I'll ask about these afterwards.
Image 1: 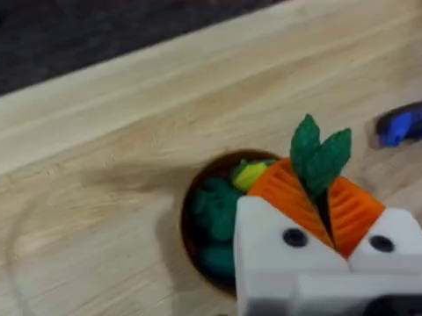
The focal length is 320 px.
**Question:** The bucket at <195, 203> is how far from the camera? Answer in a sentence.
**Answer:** The camera is separated from the bucket at <195, 203> by 0.297m.

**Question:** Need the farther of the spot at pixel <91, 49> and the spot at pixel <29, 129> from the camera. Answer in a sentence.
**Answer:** Comparing how far the spot at pixel <91, 49> and the spot at pixel <29, 129> are from the camera, the farther is the spot at pixel <91, 49>.

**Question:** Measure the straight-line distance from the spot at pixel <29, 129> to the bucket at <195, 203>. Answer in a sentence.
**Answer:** The spot at pixel <29, 129> and the bucket at <195, 203> sit about 0.221m from each other.

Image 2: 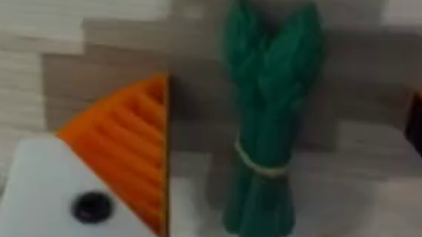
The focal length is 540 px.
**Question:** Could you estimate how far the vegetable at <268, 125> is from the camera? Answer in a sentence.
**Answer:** The distance from the camera to the vegetable at <268, 125> comes out to 0.180m.

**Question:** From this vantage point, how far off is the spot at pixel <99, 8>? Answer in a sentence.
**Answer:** From where the picture was taken, the spot at pixel <99, 8> is about 0.176m away.

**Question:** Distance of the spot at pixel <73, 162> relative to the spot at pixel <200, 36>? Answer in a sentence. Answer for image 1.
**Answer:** Measured point to point, the spot at pixel <200, 36> and the spot at pixel <73, 162> are 0.231m apart.

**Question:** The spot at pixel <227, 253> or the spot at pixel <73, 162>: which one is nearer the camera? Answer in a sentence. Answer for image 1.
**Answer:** The spot at pixel <227, 253> and the spot at pixel <73, 162> differ in depth, and the closer of them is the spot at pixel <227, 253>.

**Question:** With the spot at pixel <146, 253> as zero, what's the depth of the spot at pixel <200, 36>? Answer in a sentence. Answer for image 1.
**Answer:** The depth gap between the spot at pixel <146, 253> and the farther spot at pixel <200, 36> is 0.075m.

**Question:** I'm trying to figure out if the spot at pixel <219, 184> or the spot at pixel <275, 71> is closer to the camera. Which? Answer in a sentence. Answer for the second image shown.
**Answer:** Weighing the spot at pixel <219, 184> against the spot at pixel <275, 71> for camera distance, the nearer is the spot at pixel <275, 71>.

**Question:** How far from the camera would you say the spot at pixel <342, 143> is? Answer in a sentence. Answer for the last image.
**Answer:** The depth of the spot at pixel <342, 143> is 0.217m.

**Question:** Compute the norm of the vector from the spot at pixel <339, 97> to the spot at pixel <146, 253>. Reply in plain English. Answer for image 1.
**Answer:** Straight-line distance, the spot at pixel <339, 97> to the spot at pixel <146, 253>: 0.329m.

